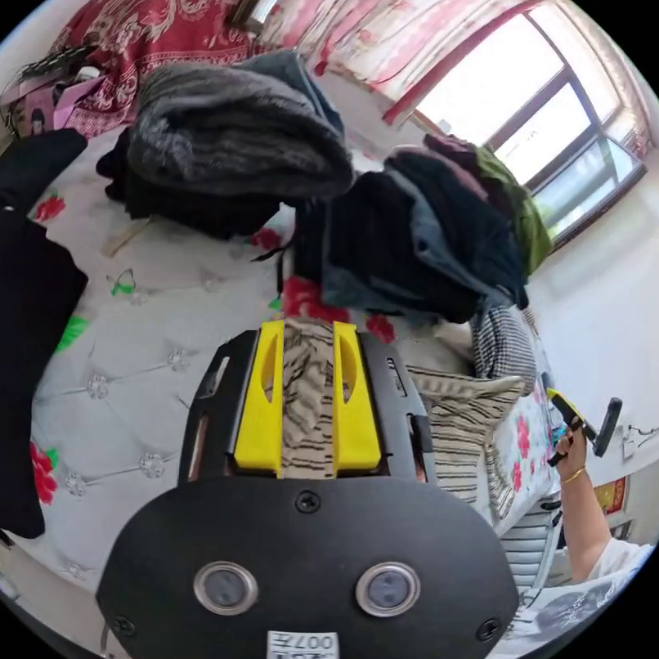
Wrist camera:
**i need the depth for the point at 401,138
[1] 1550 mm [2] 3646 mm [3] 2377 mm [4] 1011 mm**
[4] 1011 mm

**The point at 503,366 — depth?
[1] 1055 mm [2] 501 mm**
[2] 501 mm

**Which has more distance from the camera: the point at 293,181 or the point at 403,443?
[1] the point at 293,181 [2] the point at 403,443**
[1] the point at 293,181

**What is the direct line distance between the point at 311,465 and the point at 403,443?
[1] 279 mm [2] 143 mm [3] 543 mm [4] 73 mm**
[1] 279 mm

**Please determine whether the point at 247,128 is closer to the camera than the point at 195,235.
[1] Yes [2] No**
[1] Yes

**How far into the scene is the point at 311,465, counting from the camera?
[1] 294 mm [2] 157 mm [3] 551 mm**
[1] 294 mm

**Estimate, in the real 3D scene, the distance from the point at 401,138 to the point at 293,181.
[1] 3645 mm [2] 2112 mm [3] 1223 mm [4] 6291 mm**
[3] 1223 mm

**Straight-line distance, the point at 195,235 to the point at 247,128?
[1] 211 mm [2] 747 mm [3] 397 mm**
[1] 211 mm

